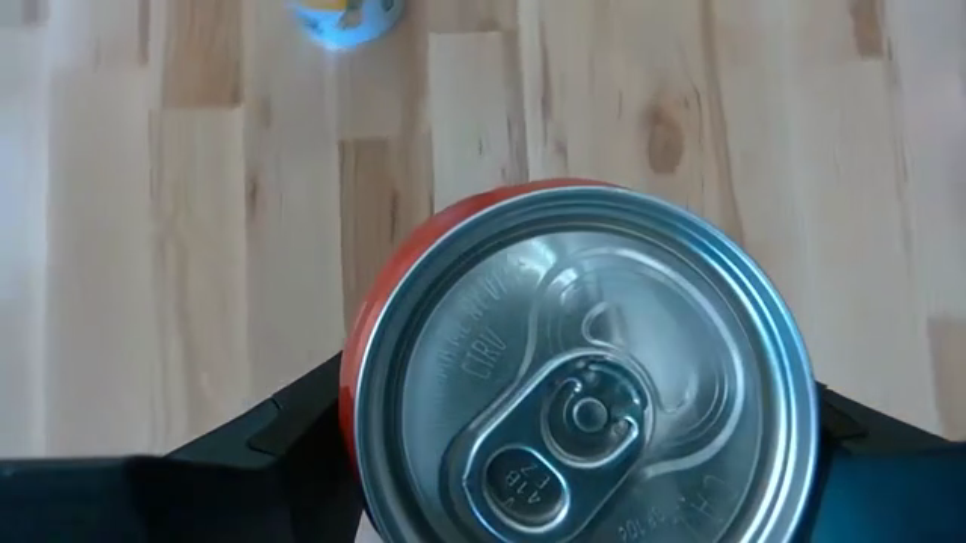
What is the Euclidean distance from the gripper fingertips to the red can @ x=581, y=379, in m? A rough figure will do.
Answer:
~0.03 meters
